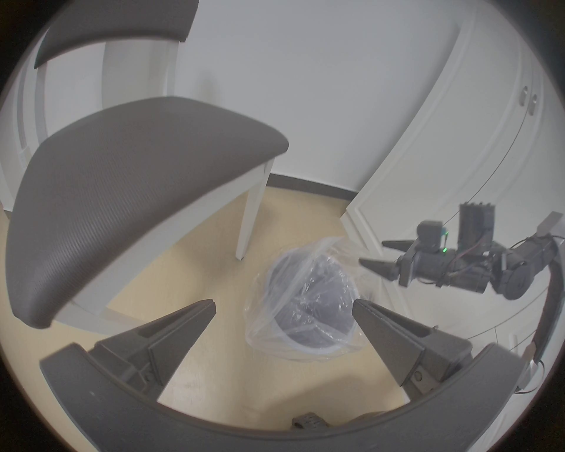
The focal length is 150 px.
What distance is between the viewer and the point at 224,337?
35.9 centimetres

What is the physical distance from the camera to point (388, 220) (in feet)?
1.936

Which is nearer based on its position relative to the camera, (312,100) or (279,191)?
(312,100)

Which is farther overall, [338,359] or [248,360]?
[338,359]

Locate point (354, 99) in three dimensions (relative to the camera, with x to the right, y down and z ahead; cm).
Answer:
(33.5, -59.1, 53.6)

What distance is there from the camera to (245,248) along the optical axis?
497 mm

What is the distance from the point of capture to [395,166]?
0.553 metres

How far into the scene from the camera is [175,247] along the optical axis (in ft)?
1.537

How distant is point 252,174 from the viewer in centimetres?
23.5

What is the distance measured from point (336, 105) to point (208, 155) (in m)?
0.727

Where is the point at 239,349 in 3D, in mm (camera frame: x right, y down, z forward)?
(-122, 351, 353)

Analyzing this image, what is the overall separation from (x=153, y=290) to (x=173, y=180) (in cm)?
47.3

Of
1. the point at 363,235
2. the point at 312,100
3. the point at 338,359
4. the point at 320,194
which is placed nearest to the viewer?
the point at 338,359

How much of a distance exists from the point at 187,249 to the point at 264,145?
0.473m

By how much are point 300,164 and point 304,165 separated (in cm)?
2.7

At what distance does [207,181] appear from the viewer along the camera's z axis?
115mm

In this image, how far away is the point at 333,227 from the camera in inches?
33.03

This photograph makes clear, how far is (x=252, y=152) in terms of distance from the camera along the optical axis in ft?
0.537

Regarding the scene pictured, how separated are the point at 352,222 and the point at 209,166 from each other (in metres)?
0.824

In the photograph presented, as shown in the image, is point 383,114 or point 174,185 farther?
point 383,114

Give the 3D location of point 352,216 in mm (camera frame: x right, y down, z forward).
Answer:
(387, -57, 796)

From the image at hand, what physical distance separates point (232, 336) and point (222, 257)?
0.261 meters

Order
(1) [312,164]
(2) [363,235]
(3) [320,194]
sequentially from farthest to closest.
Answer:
(3) [320,194], (1) [312,164], (2) [363,235]
